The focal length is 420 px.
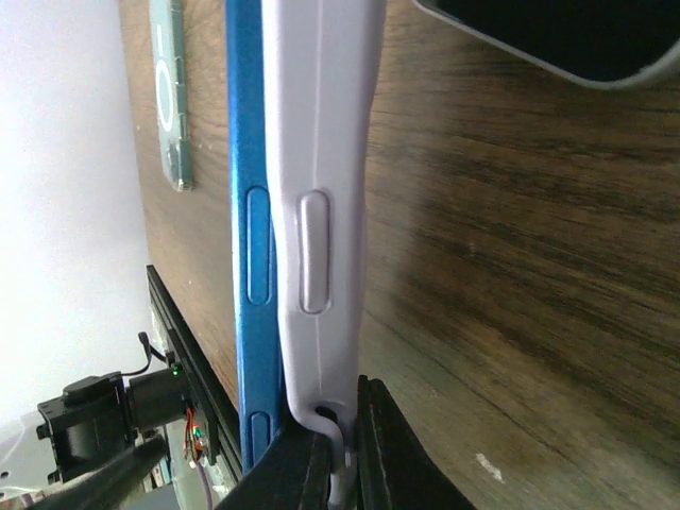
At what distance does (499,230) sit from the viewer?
0.10 meters

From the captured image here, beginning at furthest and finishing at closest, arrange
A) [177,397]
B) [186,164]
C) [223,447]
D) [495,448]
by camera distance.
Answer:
[177,397] → [223,447] → [186,164] → [495,448]

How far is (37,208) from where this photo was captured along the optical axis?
2.019 ft

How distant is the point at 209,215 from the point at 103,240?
0.46 m

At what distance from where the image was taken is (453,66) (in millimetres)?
105

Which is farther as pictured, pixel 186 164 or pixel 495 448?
pixel 186 164

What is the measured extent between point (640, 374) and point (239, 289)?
0.08 meters

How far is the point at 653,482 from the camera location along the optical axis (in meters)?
0.08

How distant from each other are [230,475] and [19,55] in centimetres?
59.8

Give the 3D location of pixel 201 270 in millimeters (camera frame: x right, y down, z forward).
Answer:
(-124, 14, 375)

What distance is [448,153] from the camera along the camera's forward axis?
111 millimetres

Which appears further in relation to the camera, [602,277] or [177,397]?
[177,397]

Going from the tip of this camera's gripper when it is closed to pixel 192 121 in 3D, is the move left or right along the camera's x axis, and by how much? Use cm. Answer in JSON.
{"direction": "left", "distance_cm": 11.5}

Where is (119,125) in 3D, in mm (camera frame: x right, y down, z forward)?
(-339, -201, 639)

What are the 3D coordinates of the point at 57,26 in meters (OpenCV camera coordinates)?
(-0.383, -0.313, 0.561)

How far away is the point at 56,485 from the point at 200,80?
401 millimetres

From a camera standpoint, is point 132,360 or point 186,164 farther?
point 132,360

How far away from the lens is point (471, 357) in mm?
116

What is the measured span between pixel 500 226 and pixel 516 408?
4.7 cm

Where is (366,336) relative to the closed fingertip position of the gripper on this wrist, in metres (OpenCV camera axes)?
(0.009, -0.003, 0.066)

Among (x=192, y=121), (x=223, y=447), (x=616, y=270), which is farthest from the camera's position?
(x=223, y=447)

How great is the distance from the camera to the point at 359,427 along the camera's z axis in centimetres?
7.5

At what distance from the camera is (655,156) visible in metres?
0.07

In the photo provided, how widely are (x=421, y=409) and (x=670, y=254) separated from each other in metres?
0.09

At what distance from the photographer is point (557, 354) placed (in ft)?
0.31

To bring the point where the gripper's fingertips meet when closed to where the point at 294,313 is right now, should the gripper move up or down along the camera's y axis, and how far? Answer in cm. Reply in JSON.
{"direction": "up", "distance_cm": 2.6}

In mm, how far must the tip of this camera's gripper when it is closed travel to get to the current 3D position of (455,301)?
44
